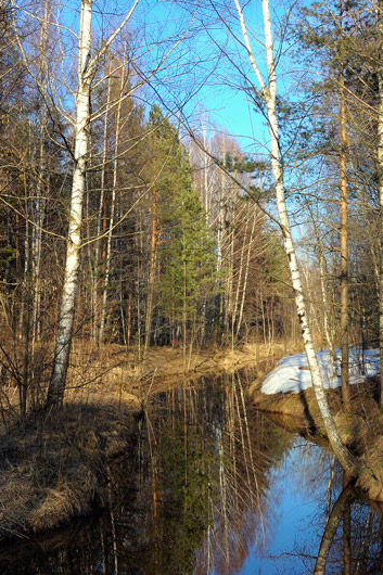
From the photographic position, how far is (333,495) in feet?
29.7

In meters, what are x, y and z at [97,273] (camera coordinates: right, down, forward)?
(-2.57, -0.37, 16.49)

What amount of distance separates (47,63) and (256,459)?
7569 mm

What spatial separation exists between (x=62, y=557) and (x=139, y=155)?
16661mm

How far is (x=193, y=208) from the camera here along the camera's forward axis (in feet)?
85.1

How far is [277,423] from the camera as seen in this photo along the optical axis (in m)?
14.7

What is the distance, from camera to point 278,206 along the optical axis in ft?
29.4

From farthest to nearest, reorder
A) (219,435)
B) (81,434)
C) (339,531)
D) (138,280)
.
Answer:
(138,280)
(219,435)
(81,434)
(339,531)

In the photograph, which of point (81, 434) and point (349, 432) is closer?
point (81, 434)

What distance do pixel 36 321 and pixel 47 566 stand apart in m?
2.92

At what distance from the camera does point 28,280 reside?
7.56 meters

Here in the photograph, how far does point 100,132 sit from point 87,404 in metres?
14.1

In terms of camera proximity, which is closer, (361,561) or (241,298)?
(361,561)

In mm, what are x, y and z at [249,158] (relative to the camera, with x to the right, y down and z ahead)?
(1006, -2253, 10633)

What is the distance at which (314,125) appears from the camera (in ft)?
38.9

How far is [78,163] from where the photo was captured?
8.68 metres

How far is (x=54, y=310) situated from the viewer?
950cm

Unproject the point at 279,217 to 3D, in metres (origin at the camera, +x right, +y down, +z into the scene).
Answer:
(1.32, -1.05, 9.11)

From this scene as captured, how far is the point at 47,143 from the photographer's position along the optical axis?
20.9 metres

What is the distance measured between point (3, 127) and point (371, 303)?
9941 mm

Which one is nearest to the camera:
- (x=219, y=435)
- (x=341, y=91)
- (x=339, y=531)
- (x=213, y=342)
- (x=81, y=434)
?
(x=339, y=531)

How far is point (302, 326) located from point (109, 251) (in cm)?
1191

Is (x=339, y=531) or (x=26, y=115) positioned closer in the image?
(x=339, y=531)
